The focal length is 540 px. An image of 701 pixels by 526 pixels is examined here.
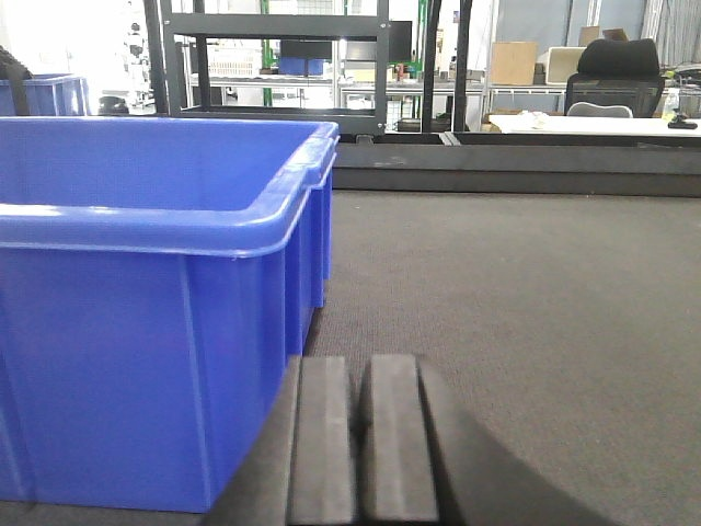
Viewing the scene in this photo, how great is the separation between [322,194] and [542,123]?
227.7 cm

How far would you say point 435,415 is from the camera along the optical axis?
9.1 cm

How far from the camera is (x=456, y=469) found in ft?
0.249

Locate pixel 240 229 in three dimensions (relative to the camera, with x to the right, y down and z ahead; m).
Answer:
(-0.047, -0.008, 0.229)

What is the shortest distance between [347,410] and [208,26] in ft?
5.658

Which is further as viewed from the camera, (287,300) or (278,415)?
(287,300)

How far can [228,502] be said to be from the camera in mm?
73

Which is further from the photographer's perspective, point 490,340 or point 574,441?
point 490,340

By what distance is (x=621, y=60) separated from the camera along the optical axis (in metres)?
3.146

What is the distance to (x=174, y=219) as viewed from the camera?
22.9 cm

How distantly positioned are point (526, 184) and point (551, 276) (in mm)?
420

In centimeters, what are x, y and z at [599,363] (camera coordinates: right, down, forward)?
(20.2, 9.3, 44.7)

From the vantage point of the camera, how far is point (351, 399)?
96 mm

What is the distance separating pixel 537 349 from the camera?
46.8 centimetres

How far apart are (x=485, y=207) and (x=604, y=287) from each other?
0.335 metres

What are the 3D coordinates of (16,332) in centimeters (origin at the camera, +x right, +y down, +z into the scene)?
(-15.5, 3.9, 25.5)

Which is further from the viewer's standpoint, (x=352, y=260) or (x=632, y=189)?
(x=632, y=189)

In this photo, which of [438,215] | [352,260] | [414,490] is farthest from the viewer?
[438,215]

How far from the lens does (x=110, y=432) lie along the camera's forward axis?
279 millimetres

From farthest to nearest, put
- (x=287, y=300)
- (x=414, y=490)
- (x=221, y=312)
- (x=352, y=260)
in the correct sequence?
1. (x=352, y=260)
2. (x=287, y=300)
3. (x=221, y=312)
4. (x=414, y=490)

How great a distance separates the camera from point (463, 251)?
2.318 feet

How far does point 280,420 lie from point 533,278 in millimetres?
572

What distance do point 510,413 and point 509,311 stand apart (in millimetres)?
170
